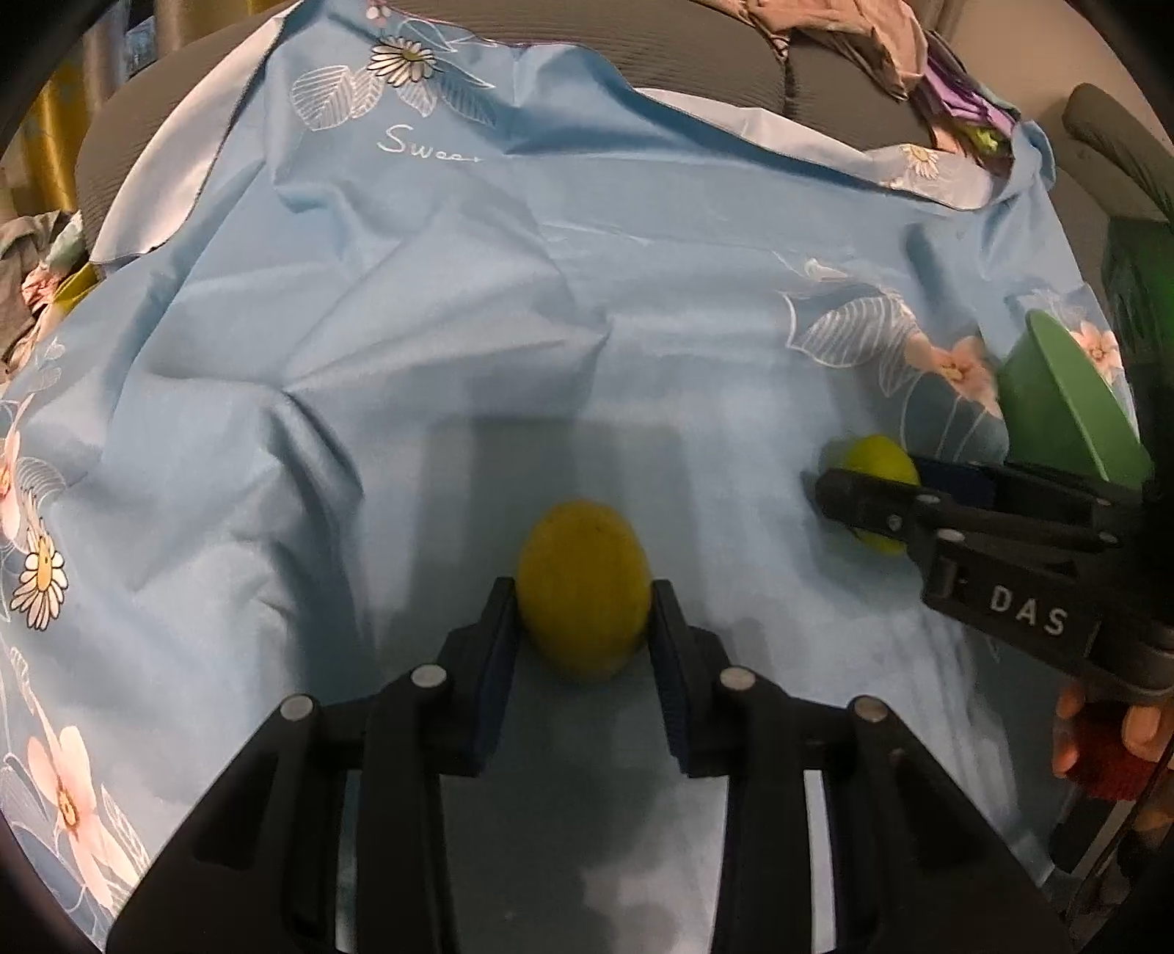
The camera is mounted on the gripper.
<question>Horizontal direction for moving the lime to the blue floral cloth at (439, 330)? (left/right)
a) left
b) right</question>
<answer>a)</answer>
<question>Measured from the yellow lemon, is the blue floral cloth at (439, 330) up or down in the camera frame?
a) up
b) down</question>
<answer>a)</answer>
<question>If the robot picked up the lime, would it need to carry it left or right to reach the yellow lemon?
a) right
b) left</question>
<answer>b)</answer>
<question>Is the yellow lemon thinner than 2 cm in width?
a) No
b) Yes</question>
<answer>a)</answer>
